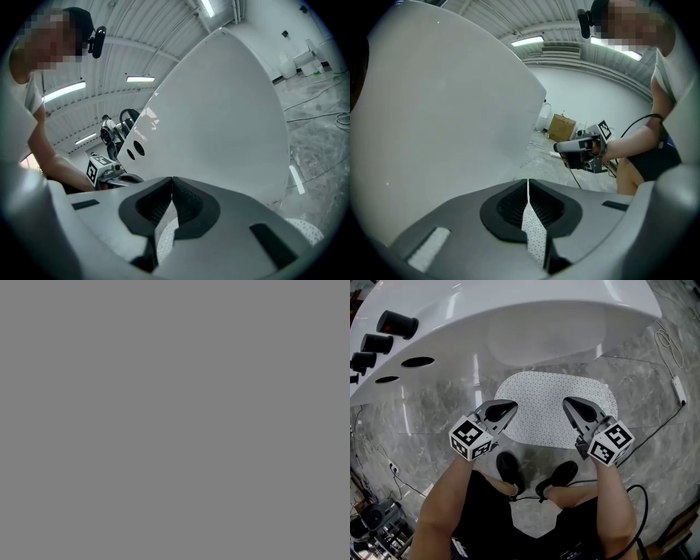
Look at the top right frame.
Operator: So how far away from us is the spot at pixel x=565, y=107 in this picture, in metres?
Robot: 2.505 metres
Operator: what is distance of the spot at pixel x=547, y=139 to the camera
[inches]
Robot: 77.0 inches
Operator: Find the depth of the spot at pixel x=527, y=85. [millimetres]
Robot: 252 millimetres
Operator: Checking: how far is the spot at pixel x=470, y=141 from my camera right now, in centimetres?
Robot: 17.4 centimetres
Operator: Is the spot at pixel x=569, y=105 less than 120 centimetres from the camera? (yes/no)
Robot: no
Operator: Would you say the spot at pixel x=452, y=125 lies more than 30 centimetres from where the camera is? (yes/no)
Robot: no
